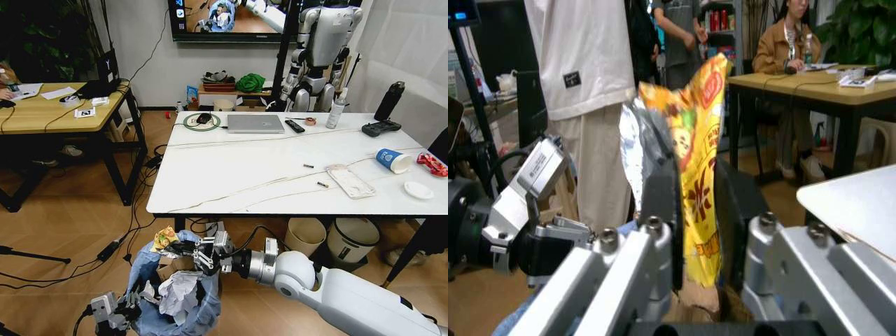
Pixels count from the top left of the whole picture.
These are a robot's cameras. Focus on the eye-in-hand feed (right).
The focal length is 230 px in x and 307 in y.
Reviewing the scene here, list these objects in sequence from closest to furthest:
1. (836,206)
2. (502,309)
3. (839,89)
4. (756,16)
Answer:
(836,206)
(839,89)
(502,309)
(756,16)

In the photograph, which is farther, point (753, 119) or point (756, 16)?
point (756, 16)

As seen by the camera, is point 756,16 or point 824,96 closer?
point 824,96

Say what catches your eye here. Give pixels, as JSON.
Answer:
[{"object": "yellow wrapper", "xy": [693, 161]}]

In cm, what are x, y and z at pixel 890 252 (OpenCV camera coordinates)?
(22.1, 6.3, 22.4)

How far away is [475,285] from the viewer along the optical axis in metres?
1.510

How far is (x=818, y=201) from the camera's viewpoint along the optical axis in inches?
11.88

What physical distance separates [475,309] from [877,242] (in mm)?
1886

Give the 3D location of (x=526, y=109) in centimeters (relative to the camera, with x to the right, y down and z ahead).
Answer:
(-108.1, -33.4, 168.4)

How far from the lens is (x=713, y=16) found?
2.450 m

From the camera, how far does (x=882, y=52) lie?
5.651 feet

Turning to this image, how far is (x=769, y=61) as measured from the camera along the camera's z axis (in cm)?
166.0

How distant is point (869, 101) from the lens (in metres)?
0.843

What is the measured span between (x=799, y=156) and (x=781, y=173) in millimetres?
189

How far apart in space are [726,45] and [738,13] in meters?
0.269

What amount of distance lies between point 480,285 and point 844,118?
2.203 meters

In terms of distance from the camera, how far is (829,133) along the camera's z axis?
2.233m

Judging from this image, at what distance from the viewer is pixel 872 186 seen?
311 millimetres
